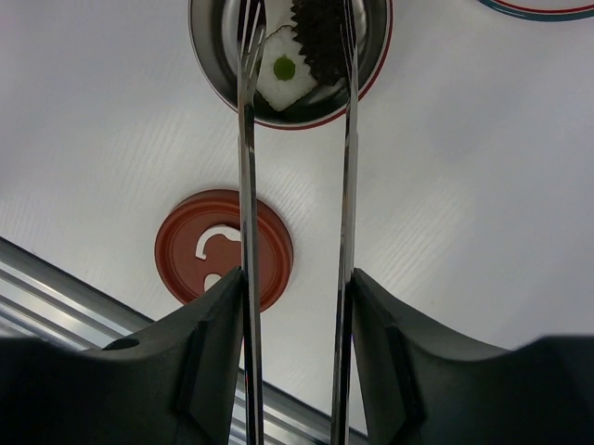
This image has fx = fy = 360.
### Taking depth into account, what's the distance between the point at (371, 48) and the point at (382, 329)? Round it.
Looks like 7 in.

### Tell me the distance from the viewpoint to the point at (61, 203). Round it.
I'd say 12 in.

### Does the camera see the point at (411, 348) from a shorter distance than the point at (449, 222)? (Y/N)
Y

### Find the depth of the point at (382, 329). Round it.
3 in from the camera.

